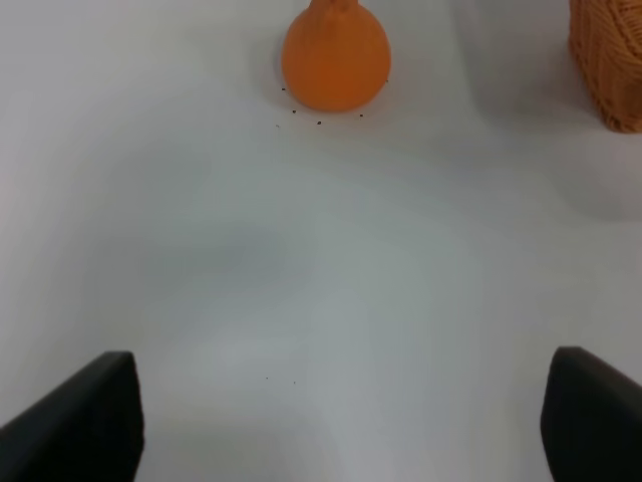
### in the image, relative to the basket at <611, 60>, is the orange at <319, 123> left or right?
Left.

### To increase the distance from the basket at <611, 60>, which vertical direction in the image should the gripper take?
Down.

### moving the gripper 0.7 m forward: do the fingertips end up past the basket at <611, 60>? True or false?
True.

